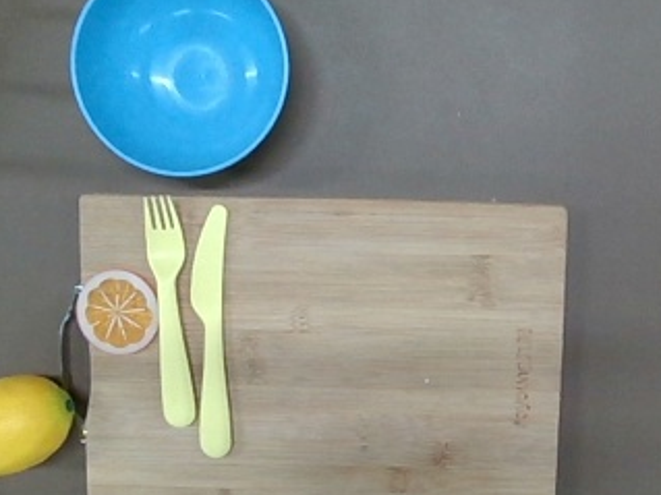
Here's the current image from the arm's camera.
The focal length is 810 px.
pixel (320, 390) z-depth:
0.555 m
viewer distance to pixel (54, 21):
0.570 m
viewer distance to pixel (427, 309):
0.540 m
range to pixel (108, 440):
0.577 m
